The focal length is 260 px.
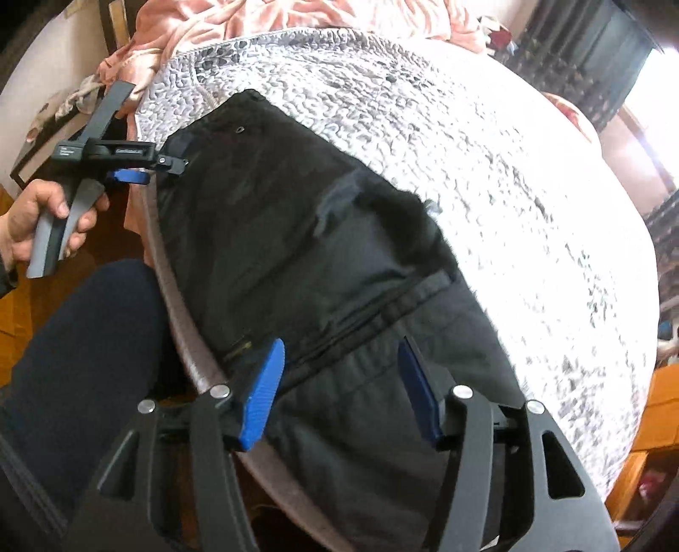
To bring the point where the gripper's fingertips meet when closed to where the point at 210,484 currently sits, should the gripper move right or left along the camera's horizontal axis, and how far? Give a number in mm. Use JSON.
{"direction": "left", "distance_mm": 30}

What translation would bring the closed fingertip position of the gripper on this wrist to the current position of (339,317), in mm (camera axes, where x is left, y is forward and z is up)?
(2, 68, 7)

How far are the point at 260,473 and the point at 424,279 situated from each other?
21.3 centimetres

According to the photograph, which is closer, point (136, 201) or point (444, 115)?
point (136, 201)

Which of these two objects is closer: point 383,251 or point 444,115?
point 383,251

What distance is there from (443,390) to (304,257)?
0.15 m

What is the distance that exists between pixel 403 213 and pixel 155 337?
27.3 cm

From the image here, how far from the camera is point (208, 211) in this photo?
225mm

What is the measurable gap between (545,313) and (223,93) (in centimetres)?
61.2

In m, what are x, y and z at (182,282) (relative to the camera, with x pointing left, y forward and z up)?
(0.150, 0.214, -0.004)

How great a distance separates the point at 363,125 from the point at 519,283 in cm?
30.3

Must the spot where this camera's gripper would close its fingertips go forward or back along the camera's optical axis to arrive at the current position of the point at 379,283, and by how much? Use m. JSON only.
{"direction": "forward", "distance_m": 0.078}

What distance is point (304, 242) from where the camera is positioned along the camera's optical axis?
21.1 cm

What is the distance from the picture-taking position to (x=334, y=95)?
0.36 meters

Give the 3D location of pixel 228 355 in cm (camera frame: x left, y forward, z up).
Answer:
(9.1, 19.0, -6.2)

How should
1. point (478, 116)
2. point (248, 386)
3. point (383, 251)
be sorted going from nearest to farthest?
1. point (248, 386)
2. point (383, 251)
3. point (478, 116)

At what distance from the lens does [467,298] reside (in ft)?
0.62

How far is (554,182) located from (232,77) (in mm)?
686

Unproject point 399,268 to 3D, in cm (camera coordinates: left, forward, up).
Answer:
(-4.9, 21.4, 0.8)

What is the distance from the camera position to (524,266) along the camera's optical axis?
0.27m

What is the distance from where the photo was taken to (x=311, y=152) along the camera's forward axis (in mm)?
241

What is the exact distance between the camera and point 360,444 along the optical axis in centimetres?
16.8

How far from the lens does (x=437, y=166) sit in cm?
31.6

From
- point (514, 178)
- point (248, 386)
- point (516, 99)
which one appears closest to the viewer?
point (248, 386)

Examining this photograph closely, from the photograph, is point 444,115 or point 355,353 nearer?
point 355,353

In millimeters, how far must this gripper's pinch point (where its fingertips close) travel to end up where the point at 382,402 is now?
79

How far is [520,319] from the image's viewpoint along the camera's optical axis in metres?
0.24
